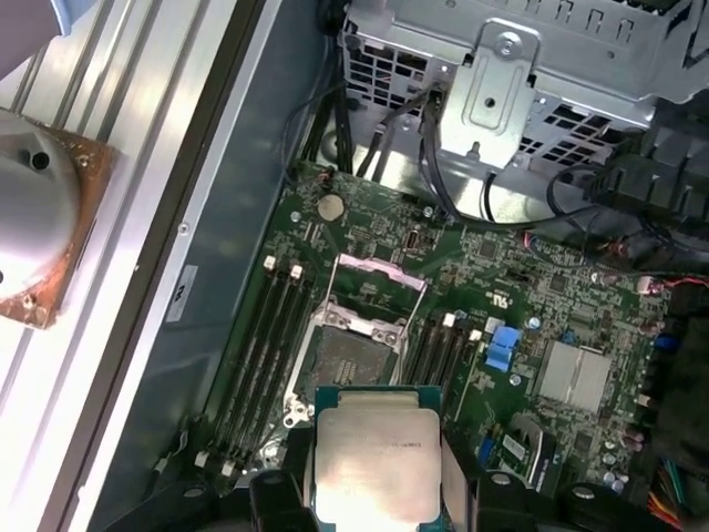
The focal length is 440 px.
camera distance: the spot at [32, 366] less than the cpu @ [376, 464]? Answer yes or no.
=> No.
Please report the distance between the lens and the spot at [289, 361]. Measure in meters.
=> 0.326 m.
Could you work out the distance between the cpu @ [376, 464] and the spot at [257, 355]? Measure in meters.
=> 0.195 m.
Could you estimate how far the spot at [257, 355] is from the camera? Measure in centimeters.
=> 32.6 cm.
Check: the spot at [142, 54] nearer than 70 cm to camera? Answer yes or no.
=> Yes.
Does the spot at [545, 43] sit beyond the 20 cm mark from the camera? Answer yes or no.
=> Yes.
